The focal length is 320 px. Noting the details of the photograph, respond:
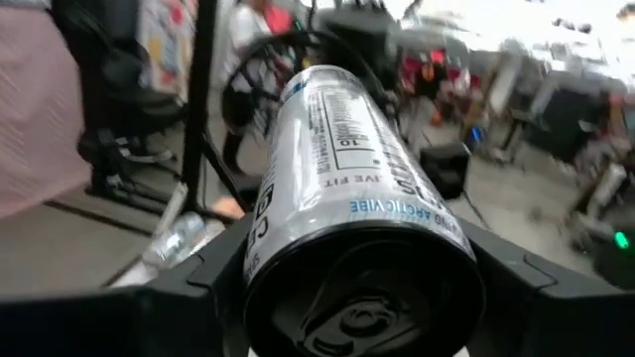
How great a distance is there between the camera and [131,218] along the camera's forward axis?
2.118m

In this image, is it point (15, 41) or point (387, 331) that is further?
point (15, 41)

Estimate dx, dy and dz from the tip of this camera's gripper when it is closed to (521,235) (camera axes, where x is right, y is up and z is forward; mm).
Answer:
(1987, -526, 2984)

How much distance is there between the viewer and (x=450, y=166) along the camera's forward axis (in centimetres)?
24.6

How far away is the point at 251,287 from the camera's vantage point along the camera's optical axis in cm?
6.8

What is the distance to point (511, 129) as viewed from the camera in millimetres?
3972

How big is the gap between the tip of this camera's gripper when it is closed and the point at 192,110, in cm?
65.2

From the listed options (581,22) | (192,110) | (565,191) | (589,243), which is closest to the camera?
(192,110)

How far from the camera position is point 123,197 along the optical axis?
2.674ft

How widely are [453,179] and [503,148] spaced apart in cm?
444.4

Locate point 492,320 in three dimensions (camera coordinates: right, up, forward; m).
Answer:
(0.041, -0.033, 0.074)

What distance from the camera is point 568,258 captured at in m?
2.880

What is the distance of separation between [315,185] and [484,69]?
447.9 cm

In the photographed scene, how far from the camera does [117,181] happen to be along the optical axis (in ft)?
2.629

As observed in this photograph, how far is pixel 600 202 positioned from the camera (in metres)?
3.253

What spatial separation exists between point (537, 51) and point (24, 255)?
484.2cm

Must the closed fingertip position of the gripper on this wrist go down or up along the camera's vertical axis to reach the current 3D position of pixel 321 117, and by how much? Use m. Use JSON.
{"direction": "up", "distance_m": 0.040}

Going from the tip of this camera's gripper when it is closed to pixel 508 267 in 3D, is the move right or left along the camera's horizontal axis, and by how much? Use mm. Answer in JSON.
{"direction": "right", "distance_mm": 31}

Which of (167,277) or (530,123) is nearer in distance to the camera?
(167,277)

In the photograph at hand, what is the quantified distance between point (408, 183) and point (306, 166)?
1.04 inches

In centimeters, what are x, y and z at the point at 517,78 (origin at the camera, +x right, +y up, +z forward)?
(239.0, 119.5, 377.0)

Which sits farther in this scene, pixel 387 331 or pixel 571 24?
pixel 571 24

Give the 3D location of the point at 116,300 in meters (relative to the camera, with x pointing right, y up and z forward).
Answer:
(-0.024, -0.015, 0.038)

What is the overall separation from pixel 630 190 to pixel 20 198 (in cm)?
505.1

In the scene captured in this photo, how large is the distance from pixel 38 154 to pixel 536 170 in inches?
193.03

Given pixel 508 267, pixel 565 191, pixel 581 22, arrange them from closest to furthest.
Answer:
pixel 508 267 → pixel 581 22 → pixel 565 191

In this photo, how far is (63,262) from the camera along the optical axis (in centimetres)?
164.2
